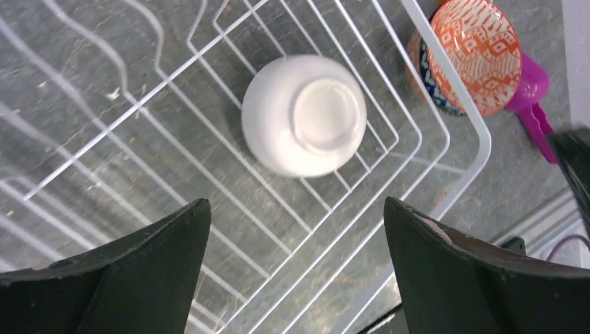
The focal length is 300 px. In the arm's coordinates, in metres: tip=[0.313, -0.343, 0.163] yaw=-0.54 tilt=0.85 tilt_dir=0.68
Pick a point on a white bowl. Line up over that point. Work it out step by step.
White bowl: at (304, 108)
Where the gripper would land: (238, 173)
Error right in the image: about 0.037 m
Error up in the image: about 0.056 m
Image right, in the arm's axes = (cos(yaw), sin(yaw)) = (cos(-0.54), sin(-0.54)) = (0.858, -0.514)
Image up, in the arm's axes = (-sin(yaw), cos(yaw)) = (0.514, 0.858)
Move = error right * image right + error up * image up = 0.037 * (0.858, -0.514) + 0.056 * (0.514, 0.858) = (0.061, 0.029) m
New position = tip + move = (0.313, -0.343) + (0.061, 0.029) = (0.374, -0.314) m
Length of the move = sqrt(0.061^2 + 0.029^2) = 0.068 m
Already lined up (within 0.02 m)? 0.068 >= 0.02, so no
